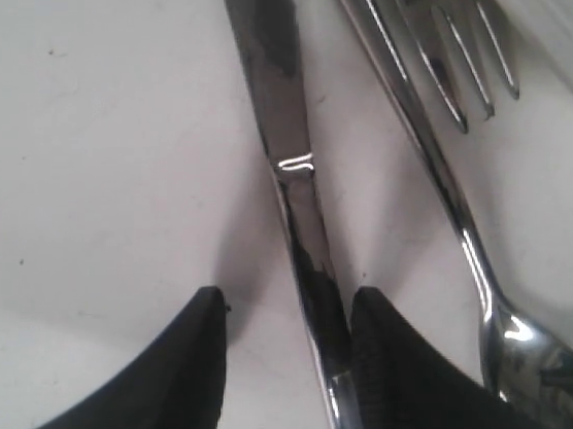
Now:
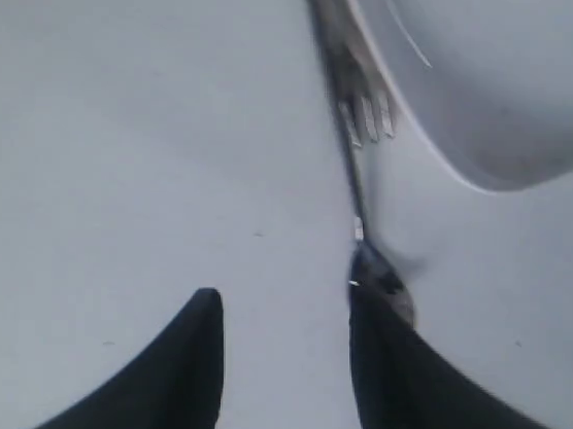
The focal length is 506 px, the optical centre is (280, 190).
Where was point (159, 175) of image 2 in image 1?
[105, 231]
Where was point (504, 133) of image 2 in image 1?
out of view
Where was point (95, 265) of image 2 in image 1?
[12, 410]
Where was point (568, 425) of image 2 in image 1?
out of view
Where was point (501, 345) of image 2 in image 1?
out of view
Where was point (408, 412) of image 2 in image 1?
on the gripper
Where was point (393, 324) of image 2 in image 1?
on the gripper
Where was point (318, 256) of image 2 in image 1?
hidden
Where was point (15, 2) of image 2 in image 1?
out of view
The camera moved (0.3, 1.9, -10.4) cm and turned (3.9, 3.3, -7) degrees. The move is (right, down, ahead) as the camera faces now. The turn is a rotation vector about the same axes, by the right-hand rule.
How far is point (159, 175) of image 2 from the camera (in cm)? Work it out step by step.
Match in image 1: (105, 231)
Lens distortion: small
With the camera's turn undone = (105, 231) rotated by (-3.9, -3.3, 7) degrees = (64, 243)
Parallax in x = 64 − 159 = -95 px
Pixels from centre = 64 − 280 = -216 px
Depth = (focal length × move right − pixels from centre × move ahead) / parallax = (506 × 0.3 − (-216) × (-10.4)) / (-95) = (151.8 − 2246.4) / (-95) = -2094.6 / (-95) = 22.0 cm
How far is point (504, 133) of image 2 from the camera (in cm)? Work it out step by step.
Match in image 1: out of view, so can't triangulate
Depth ≈ 24.0 cm
